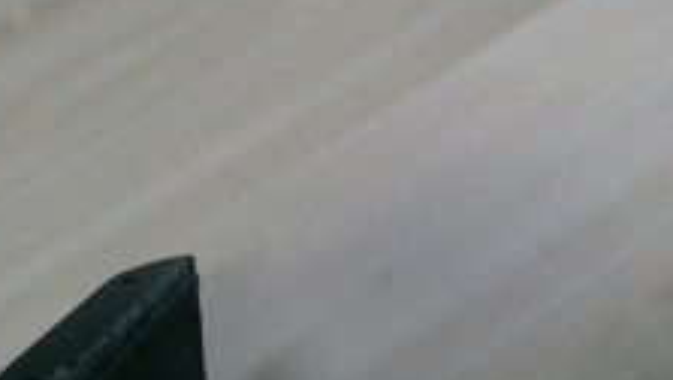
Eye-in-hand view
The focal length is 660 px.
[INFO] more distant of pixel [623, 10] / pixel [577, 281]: pixel [623, 10]
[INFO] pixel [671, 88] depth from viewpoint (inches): 5.1
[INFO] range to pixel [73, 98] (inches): 6.1
